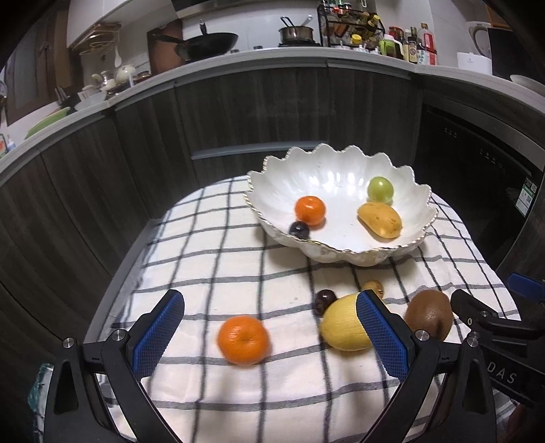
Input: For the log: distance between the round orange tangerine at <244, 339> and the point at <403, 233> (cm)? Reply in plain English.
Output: In the real scene, the round orange tangerine at <244, 339> and the point at <403, 233> are separated by 24.8 centimetres, point to point.
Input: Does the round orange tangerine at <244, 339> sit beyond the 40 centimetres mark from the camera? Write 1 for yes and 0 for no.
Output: 0
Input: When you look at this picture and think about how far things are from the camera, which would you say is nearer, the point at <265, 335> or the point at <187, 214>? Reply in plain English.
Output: Comparing the point at <265, 335> and the point at <187, 214>, the smaller distance from the camera belongs to the point at <265, 335>.
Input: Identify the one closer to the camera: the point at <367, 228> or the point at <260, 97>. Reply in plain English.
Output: Of the point at <367, 228> and the point at <260, 97>, the shallower in depth is the point at <367, 228>.
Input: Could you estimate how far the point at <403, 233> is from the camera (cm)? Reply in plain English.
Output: The scene depth at the point at <403, 233> is 25.5 centimetres.
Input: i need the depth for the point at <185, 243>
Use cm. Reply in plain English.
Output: The point at <185, 243> appears at a camera distance of 31.1 centimetres.
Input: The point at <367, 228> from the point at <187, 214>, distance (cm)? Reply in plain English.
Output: The distance of the point at <367, 228> from the point at <187, 214> is about 31.1 centimetres.
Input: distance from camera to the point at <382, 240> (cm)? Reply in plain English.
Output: The point at <382, 240> has a depth from the camera of 26.4 centimetres.
